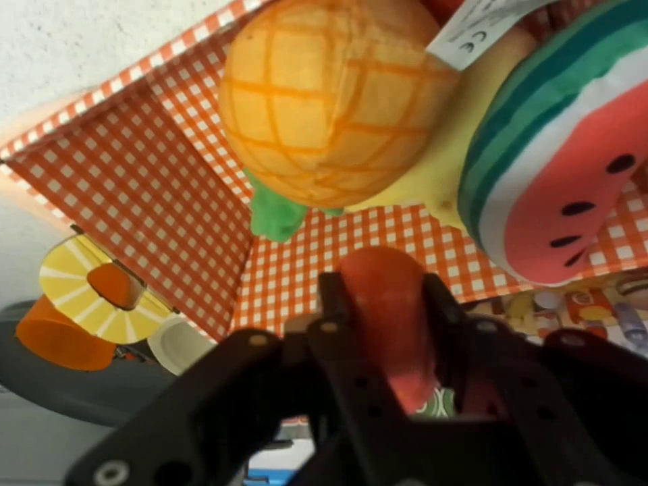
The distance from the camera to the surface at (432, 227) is 0.288 meters.
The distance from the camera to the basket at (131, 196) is 0.280 meters.
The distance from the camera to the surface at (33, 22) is 0.276 meters.
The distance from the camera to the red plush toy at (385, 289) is 0.155 meters.
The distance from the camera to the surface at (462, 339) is 0.129 meters.
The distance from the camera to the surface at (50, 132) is 0.208 meters.
